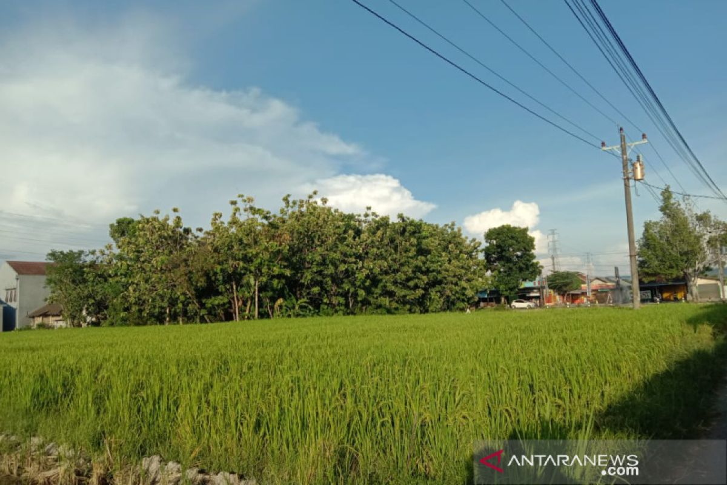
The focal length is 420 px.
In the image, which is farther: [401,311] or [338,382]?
[401,311]

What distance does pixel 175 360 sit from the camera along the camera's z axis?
6.38m

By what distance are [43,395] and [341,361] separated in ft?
11.1

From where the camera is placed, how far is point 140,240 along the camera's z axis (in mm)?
24469

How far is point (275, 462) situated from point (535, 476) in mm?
1629

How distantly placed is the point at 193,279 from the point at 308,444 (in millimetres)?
22078

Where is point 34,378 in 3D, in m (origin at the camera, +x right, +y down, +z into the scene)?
(-4.00, 1.66, 5.12)

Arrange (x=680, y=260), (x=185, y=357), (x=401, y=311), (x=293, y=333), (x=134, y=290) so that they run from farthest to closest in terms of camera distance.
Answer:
1. (x=680, y=260)
2. (x=401, y=311)
3. (x=134, y=290)
4. (x=293, y=333)
5. (x=185, y=357)

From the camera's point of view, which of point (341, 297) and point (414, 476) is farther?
point (341, 297)

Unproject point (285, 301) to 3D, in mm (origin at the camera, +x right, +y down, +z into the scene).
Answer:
(-4700, 3539, 25188)

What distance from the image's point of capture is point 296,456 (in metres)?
2.85

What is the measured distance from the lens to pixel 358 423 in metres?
3.12

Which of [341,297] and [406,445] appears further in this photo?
[341,297]

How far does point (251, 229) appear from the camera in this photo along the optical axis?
2309 cm

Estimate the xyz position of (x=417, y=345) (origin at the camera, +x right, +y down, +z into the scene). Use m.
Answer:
(0.95, 1.80, 7.36)

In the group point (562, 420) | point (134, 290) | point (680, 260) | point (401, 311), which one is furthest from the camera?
point (680, 260)

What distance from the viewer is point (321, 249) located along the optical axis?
1002 inches

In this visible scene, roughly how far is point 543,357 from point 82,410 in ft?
16.7

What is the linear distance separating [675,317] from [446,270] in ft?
65.8

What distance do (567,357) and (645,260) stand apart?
4832 centimetres

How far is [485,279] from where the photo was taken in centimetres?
3400

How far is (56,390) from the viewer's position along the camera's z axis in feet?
16.1

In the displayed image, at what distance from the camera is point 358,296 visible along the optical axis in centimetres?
2802
